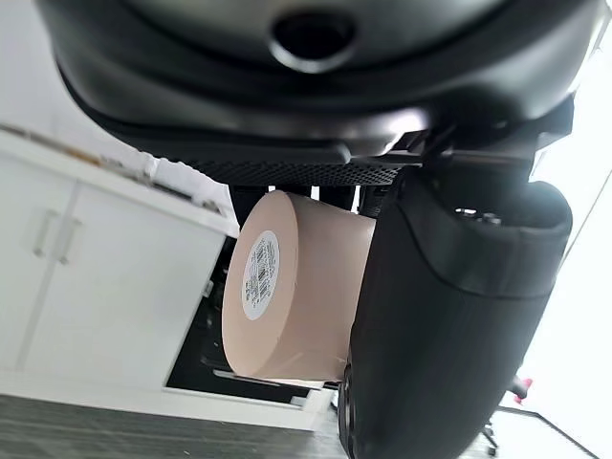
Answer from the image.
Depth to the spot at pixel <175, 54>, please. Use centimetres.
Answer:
4.3 cm
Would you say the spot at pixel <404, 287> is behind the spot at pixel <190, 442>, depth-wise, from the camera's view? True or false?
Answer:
False
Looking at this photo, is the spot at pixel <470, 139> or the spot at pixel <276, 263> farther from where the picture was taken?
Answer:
The spot at pixel <276, 263>
